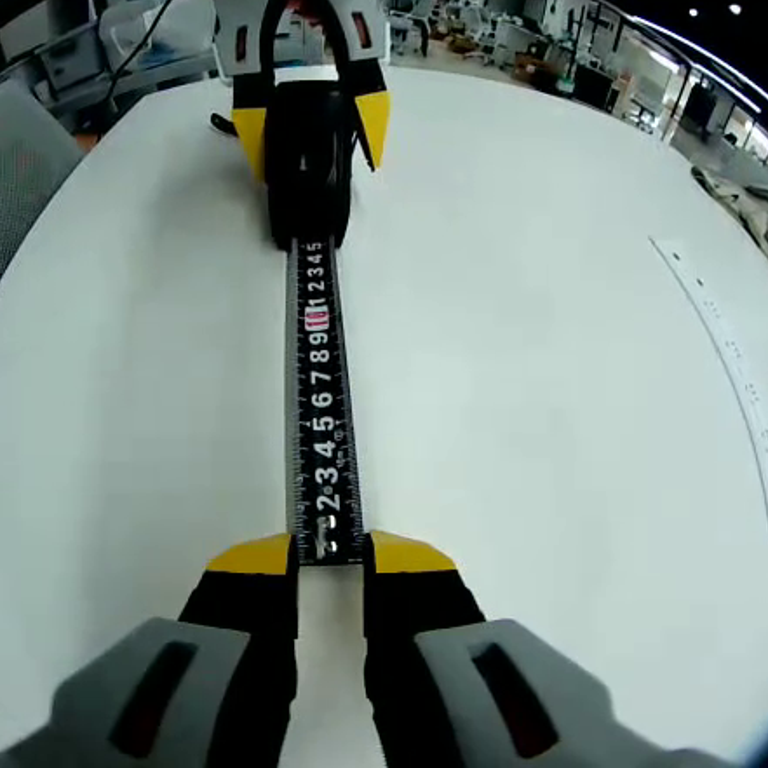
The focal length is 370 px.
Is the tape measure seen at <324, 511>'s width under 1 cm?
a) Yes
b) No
b
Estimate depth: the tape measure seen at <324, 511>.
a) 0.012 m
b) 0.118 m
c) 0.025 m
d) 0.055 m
b
